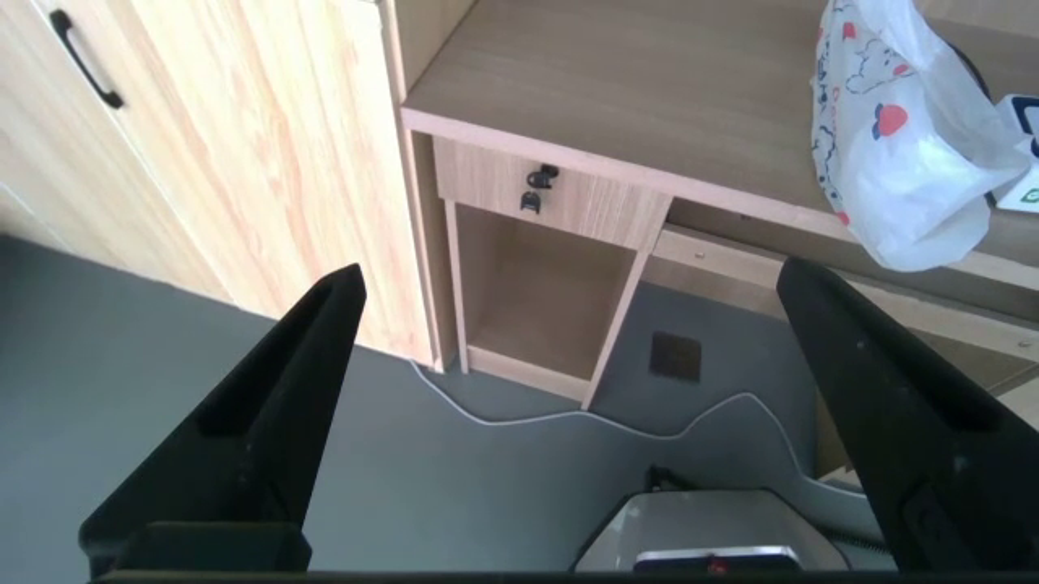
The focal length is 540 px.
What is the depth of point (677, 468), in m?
1.072
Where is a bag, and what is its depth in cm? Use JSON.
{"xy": [901, 138], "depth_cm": 42.9}
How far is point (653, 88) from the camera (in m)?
0.629
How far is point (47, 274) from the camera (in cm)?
123.8
